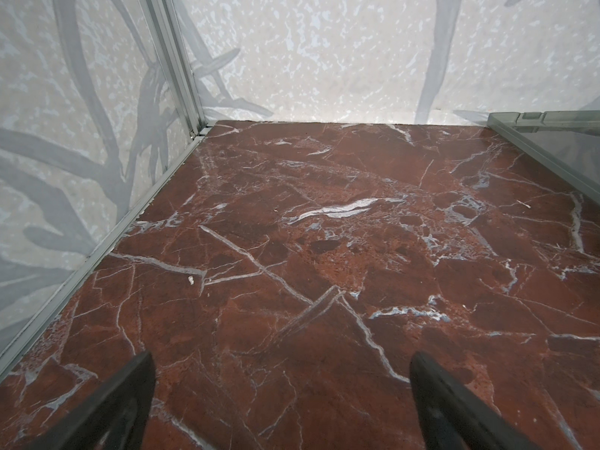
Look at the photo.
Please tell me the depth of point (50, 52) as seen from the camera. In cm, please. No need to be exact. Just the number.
24

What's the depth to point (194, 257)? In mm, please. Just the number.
232

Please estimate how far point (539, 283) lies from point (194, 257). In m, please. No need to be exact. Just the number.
0.28

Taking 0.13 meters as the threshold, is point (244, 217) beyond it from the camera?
Yep

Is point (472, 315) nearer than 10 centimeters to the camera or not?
Nope

